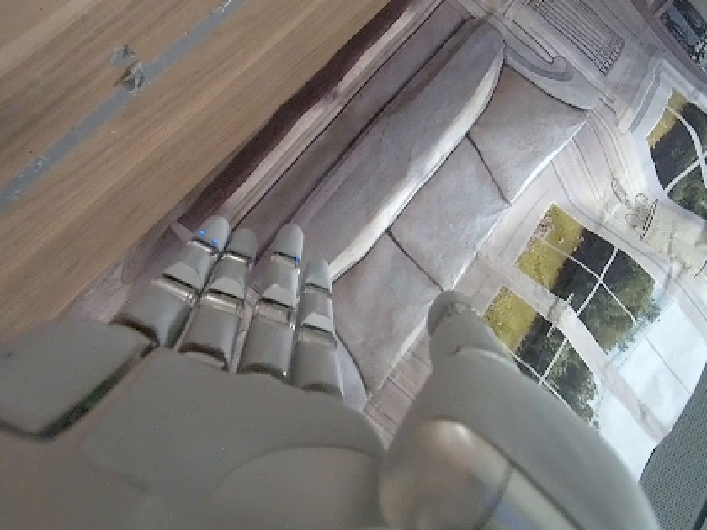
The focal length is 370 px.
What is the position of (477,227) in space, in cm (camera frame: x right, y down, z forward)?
(20.2, -5.5, 65.4)

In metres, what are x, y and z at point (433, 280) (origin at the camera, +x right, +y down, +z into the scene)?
(0.125, 0.024, 0.618)

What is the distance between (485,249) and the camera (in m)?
0.656

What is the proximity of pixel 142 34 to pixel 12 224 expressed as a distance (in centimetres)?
15.3

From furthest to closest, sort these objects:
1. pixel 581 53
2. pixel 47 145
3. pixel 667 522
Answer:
pixel 667 522 → pixel 581 53 → pixel 47 145

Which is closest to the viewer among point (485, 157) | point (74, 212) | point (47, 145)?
point (47, 145)

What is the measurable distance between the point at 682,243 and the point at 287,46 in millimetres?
767

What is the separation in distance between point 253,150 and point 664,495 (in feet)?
4.821

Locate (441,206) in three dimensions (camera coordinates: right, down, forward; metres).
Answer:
(0.137, -0.086, 0.624)

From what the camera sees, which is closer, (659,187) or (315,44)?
(315,44)

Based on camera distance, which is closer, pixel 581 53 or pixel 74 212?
pixel 74 212

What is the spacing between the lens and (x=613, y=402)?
0.674 metres

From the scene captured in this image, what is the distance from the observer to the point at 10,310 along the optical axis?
31.9 cm

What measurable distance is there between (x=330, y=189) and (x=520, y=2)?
1.663 ft

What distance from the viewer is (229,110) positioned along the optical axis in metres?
0.422

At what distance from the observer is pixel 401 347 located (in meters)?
0.589

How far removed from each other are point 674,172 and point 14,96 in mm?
981

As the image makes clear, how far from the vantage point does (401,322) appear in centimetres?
59.6

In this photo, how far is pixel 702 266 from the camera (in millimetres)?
745

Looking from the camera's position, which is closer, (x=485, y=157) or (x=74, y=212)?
(x=74, y=212)

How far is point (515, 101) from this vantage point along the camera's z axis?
661 mm

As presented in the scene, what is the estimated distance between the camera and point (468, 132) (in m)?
0.620

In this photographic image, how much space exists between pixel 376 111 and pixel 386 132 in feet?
0.120
